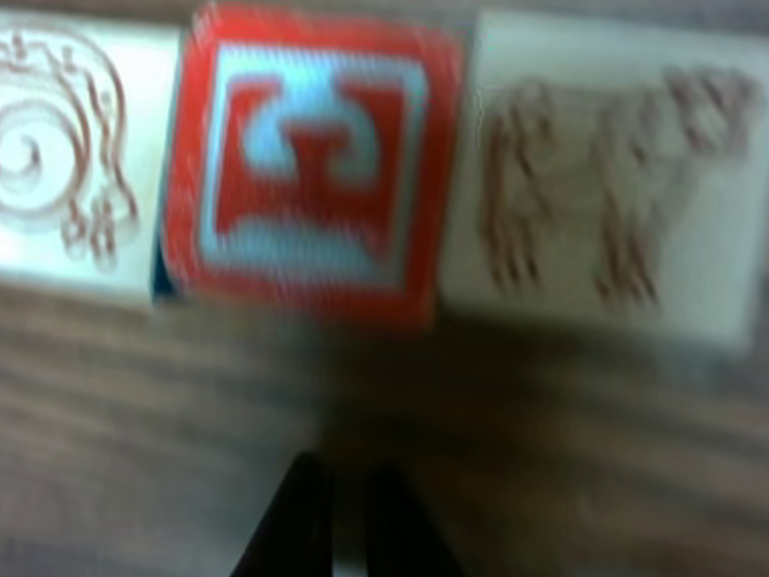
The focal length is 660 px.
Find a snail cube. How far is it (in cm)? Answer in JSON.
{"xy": [53, 81], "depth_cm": 7.2}
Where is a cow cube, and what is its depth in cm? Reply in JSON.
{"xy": [624, 150], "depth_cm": 6.3}
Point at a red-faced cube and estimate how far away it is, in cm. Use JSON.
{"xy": [314, 144], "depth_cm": 6.8}
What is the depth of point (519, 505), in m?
0.096
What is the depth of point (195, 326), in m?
0.103
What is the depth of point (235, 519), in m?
0.104
